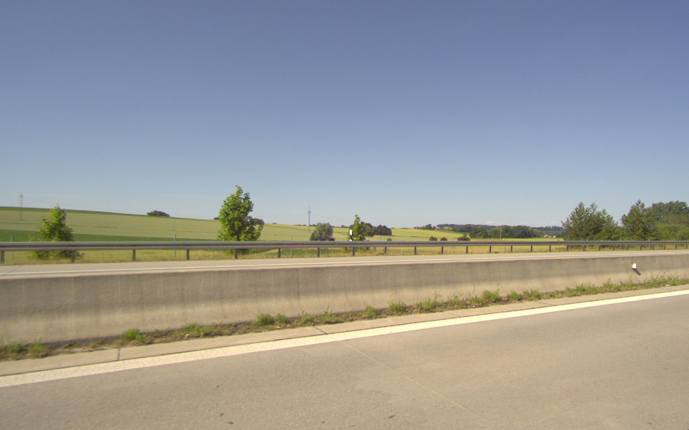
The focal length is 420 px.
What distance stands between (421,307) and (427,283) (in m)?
0.69

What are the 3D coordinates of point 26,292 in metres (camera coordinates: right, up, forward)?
(-3.68, -0.87, 4.95)

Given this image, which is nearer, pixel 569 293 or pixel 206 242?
pixel 569 293

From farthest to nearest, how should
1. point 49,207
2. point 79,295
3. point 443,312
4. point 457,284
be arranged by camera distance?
1. point 49,207
2. point 457,284
3. point 443,312
4. point 79,295

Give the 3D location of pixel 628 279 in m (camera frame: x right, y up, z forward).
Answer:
(7.51, -1.63, 10.85)

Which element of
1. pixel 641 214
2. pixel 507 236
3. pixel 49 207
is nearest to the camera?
pixel 49 207

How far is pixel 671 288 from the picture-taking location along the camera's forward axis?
10.1m

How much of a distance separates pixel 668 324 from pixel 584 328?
164 centimetres

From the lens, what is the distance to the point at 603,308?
7.49 meters

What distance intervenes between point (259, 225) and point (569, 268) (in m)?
17.7

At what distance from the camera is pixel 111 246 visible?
16.4 metres

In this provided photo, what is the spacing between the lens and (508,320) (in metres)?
6.36

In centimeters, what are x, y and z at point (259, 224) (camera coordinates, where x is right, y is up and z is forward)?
(-487, -53, 2445)

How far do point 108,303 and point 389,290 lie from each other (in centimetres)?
427

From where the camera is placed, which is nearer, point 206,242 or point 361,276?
point 361,276

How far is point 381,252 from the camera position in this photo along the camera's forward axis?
22.1 meters

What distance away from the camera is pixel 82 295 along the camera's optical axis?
5234 millimetres

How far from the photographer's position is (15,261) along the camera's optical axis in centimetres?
1496

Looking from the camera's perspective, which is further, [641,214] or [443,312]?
[641,214]

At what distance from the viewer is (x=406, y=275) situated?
7.63 meters

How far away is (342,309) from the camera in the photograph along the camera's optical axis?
6.74m

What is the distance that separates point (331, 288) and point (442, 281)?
241 cm

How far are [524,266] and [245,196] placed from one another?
58.2 feet
